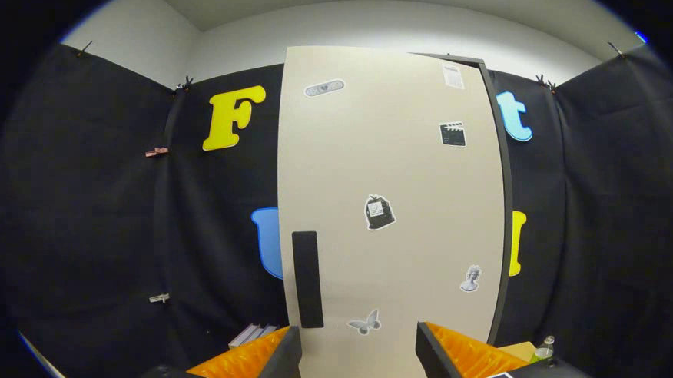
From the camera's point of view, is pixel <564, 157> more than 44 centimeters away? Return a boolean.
true
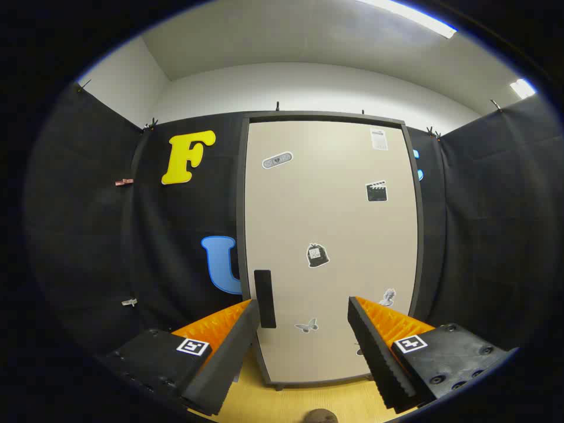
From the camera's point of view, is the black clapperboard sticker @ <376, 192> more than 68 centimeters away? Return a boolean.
false
